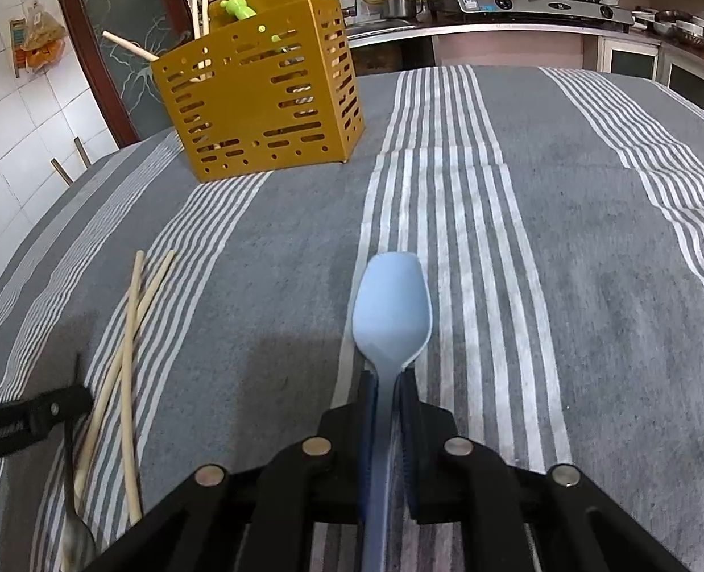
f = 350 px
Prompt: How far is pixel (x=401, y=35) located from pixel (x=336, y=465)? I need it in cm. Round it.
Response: 98

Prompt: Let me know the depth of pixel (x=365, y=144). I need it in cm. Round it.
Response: 27

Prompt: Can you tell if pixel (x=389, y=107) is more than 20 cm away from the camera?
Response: yes

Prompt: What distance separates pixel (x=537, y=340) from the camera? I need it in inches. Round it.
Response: 5

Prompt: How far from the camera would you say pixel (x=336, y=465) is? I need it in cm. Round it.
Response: 7

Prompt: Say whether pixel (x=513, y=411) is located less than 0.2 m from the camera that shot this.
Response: yes

